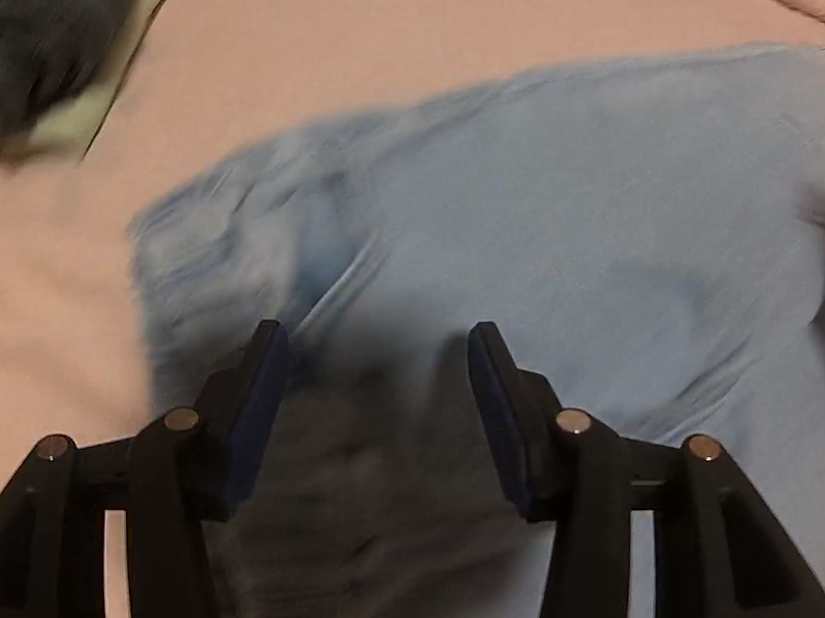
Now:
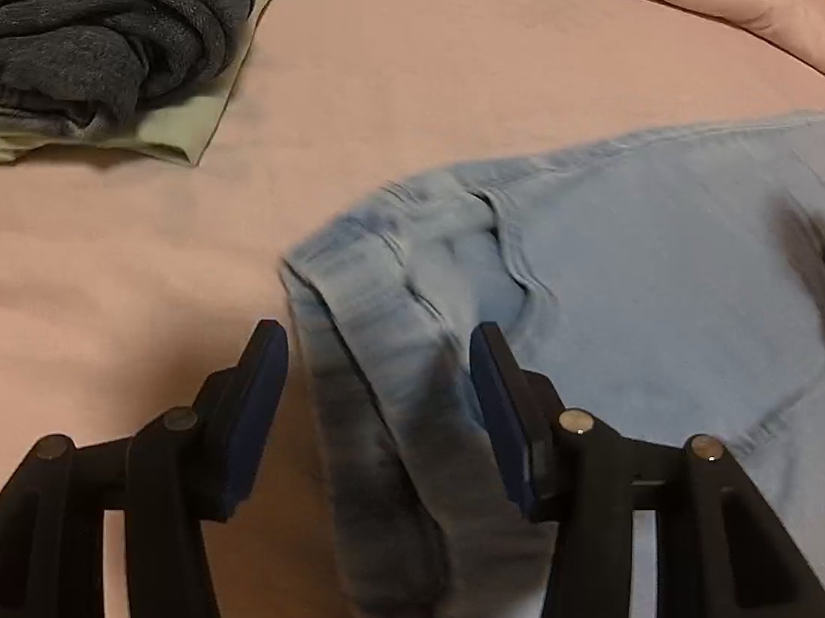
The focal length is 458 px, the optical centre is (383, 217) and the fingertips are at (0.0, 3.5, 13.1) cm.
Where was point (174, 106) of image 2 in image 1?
[63, 108]
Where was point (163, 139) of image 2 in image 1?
[51, 139]
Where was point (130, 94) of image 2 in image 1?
[15, 104]
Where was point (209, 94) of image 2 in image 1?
[94, 92]
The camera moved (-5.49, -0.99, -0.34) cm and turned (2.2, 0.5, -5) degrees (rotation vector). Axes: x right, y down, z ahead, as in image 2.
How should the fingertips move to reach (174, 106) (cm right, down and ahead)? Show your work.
Match in image 1: (63, 108)
Lens distortion: too large to triangulate
Depth ≈ 16.6 cm
Right of the camera ≈ -8.3 cm
Down from the camera ≈ -4.5 cm
Offset = (right, down, depth) - fingertips = (-8.3, -4.5, 16.6) - (0.0, 3.5, 13.1) = (-8.3, -8.0, 3.5) cm
Between the fingers? no
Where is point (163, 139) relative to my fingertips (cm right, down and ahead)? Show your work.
Match in image 1: (51, 139)
Lens distortion: too large to triangulate
Depth ≈ 16.0 cm
Right of the camera ≈ -8.5 cm
Down from the camera ≈ -3.0 cm
Offset = (right, down, depth) - fingertips = (-8.5, -3.0, 16.0) - (0.0, 3.5, 13.1) = (-8.5, -6.5, 2.9) cm
Between the fingers? no
